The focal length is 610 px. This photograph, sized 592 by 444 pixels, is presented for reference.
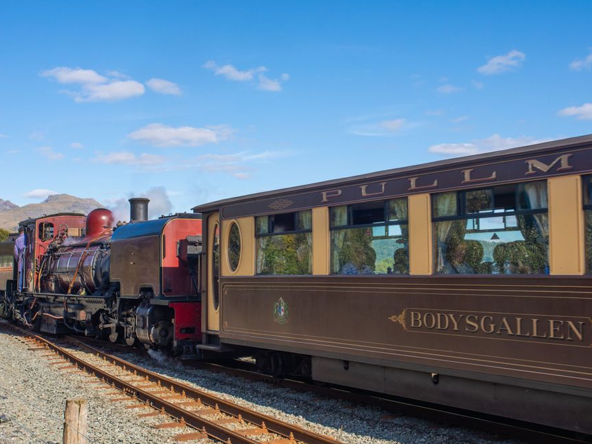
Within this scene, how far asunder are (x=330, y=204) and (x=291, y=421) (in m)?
2.73

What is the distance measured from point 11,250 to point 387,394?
17.2 m

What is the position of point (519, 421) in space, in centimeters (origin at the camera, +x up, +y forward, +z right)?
(-228, 694, 255)

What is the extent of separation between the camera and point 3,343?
51.0 ft

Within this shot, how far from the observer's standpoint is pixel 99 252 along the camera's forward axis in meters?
15.3

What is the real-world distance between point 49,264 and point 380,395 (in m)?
12.9

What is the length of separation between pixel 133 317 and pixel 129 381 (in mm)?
2876

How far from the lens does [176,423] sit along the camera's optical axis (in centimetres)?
750

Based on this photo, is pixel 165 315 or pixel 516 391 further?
pixel 165 315

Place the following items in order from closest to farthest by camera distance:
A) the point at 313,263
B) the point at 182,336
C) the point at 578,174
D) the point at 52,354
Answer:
the point at 578,174 → the point at 313,263 → the point at 182,336 → the point at 52,354

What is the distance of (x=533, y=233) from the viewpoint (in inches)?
228

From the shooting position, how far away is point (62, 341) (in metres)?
16.2

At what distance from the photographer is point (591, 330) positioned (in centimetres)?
527

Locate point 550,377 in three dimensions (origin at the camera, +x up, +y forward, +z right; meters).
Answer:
(-1.42, 5.54, 2.32)

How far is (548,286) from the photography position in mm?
5576

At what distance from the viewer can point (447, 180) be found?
6494 millimetres

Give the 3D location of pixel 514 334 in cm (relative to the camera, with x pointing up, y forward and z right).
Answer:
(-108, 583, 210)

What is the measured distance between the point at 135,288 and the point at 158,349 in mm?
1337

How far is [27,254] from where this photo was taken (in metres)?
19.0

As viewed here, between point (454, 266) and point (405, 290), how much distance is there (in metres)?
0.69

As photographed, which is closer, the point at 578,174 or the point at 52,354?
the point at 578,174

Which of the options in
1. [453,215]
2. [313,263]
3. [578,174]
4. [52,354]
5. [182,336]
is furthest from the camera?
[52,354]

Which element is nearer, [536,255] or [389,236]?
[536,255]
